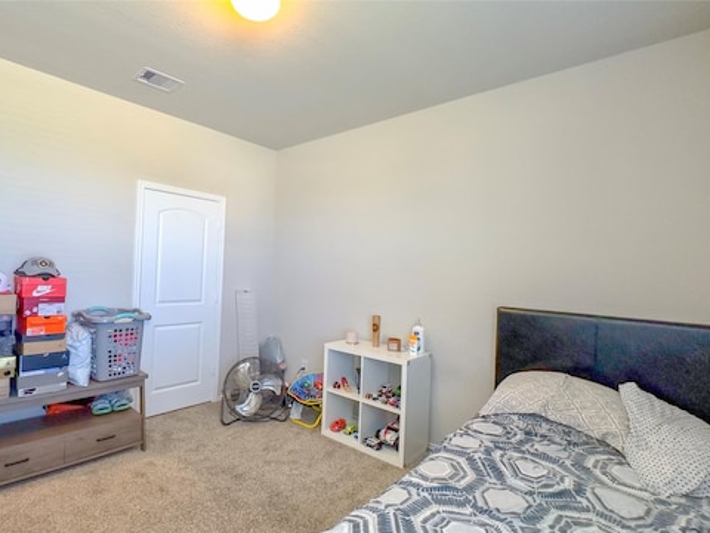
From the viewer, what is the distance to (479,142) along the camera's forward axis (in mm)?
2856

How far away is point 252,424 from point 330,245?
1.75 metres

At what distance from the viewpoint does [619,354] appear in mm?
2214

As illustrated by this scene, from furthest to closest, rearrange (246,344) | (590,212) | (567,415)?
1. (246,344)
2. (590,212)
3. (567,415)

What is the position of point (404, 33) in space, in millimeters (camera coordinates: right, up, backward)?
(254, 1260, -2115)

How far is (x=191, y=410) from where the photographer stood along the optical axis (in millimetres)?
3349

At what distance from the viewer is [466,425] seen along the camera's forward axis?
6.85 feet

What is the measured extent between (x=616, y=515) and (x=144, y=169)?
354 cm

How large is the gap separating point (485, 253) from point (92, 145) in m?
3.04

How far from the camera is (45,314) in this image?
87.6 inches

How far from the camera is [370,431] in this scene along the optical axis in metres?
2.97

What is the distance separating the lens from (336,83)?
8.73 feet

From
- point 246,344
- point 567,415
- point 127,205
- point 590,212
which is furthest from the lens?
point 246,344

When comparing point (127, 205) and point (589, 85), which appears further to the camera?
point (127, 205)

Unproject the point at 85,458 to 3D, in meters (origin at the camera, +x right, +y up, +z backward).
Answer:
(-1.74, -1.23, -2.28)

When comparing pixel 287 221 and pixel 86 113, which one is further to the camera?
pixel 287 221

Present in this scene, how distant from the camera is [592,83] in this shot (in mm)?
2474

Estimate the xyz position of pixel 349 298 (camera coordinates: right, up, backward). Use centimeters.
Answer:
(-7, -29, -353)

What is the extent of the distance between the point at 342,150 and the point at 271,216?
44.2 inches

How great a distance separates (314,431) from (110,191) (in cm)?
255

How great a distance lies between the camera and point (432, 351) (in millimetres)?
3008

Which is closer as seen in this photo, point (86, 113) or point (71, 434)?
point (71, 434)

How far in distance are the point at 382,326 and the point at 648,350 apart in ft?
5.61
